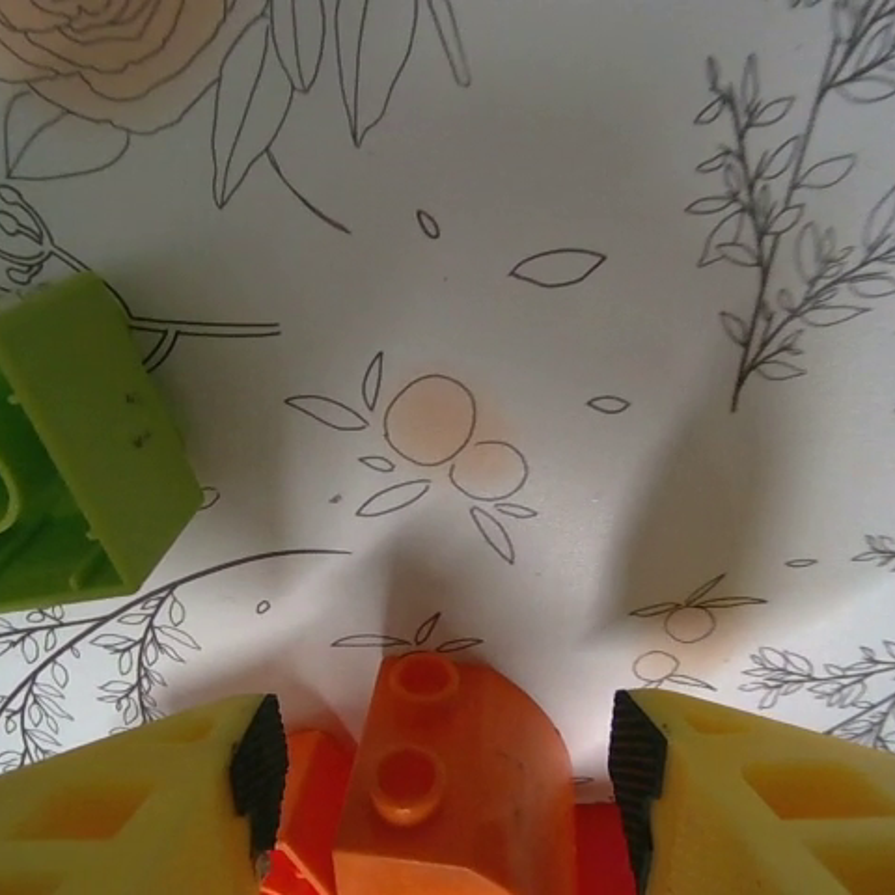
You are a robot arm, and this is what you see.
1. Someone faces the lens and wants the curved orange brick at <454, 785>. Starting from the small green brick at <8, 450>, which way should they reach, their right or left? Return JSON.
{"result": "left"}
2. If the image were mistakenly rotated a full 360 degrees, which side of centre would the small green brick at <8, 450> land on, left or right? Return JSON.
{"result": "left"}
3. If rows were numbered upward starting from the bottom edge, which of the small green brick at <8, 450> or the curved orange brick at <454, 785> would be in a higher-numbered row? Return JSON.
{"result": "the small green brick"}
